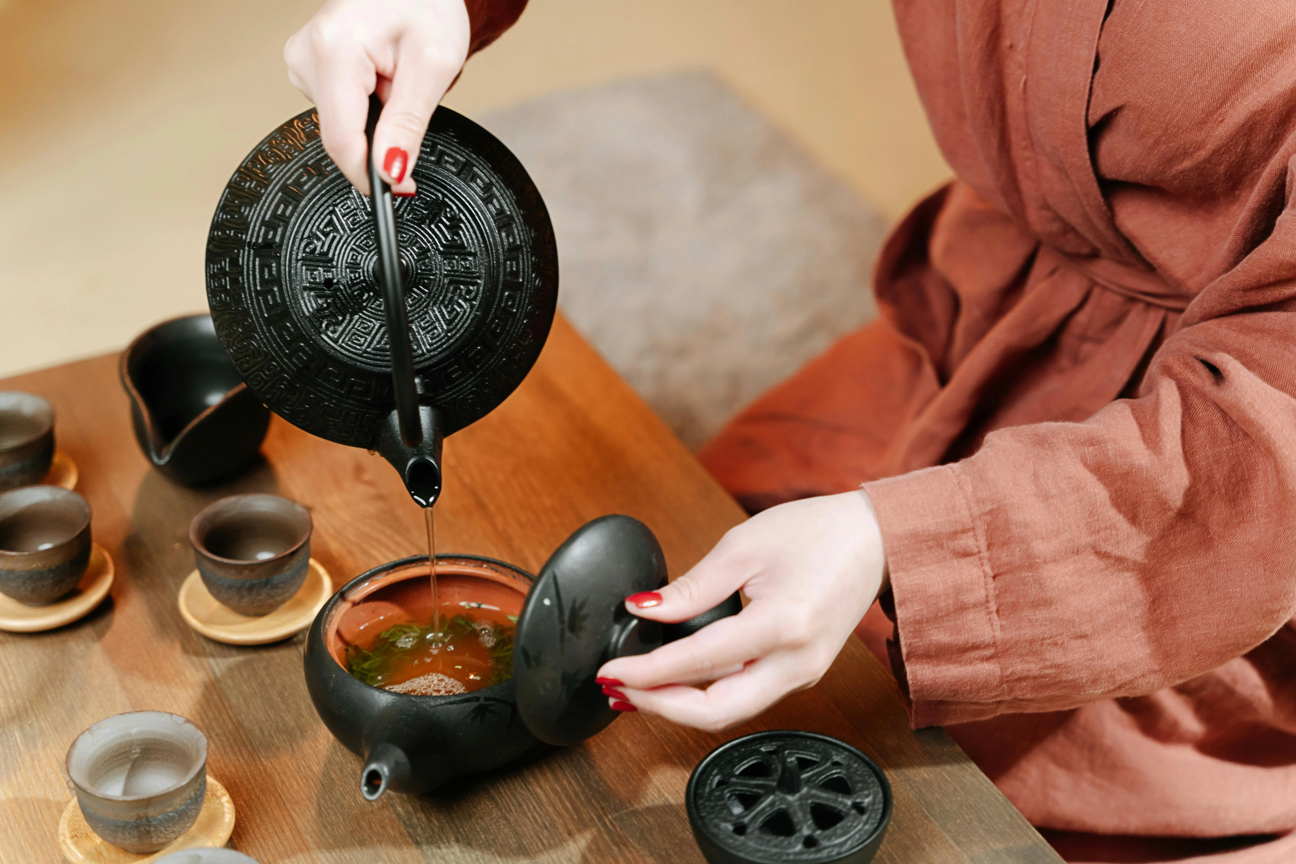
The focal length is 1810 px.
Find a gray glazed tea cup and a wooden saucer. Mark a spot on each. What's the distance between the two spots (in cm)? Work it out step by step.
Gray glazed tea cup: pixel (140, 777), depth ≈ 81.6 cm
Wooden saucer: pixel (254, 626), depth ≈ 90.6 cm
Offset across the image ≈ 6.7 cm
Depth offset = 90.6 - 81.6 = 9.0 cm
Total distance = √(offset across the image² + depth offset²) = √(6.7² + 9.0²) = 11.2 cm
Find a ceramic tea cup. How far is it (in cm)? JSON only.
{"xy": [251, 551], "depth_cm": 94.0}
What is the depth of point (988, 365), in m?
1.058
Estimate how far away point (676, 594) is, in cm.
77.0
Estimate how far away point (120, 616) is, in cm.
91.7
